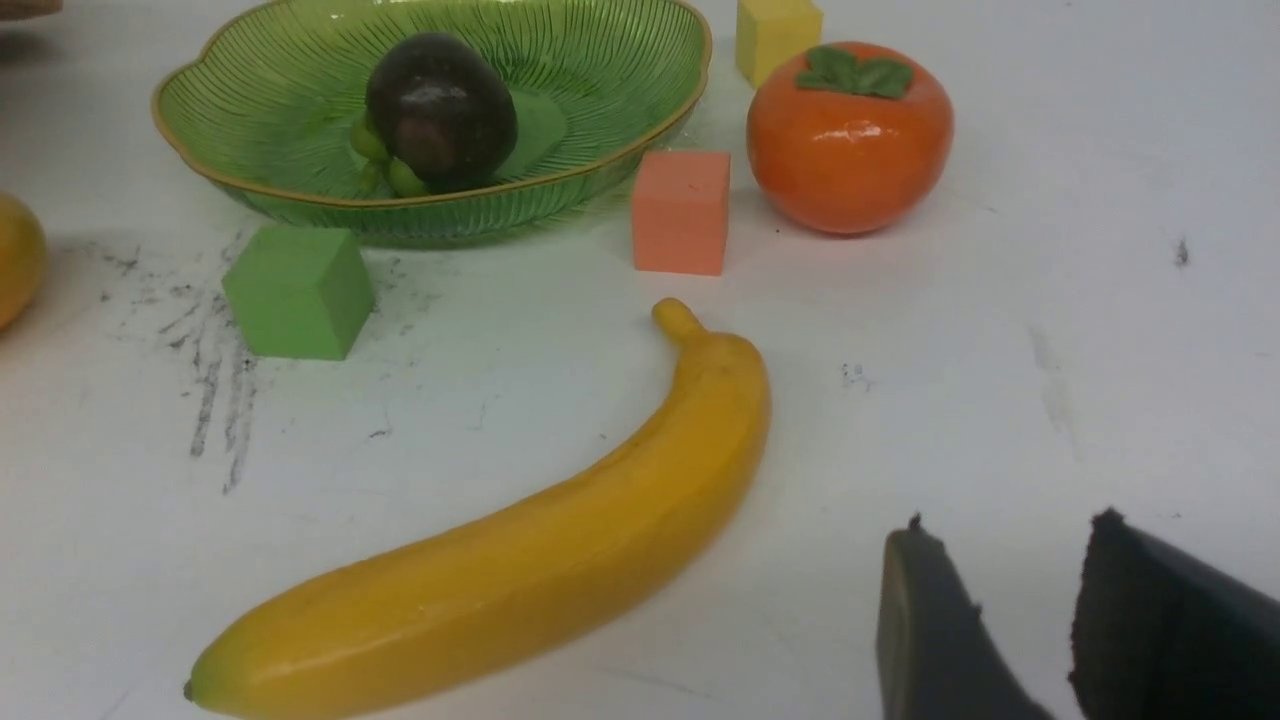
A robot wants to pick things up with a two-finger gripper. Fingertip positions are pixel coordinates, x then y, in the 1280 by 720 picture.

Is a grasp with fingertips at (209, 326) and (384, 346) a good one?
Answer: Yes

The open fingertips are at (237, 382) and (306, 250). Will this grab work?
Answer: No

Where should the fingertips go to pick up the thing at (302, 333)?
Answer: [[207, 320], [410, 306]]

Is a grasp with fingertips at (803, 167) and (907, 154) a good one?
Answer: No

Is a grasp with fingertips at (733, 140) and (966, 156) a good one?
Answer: Yes

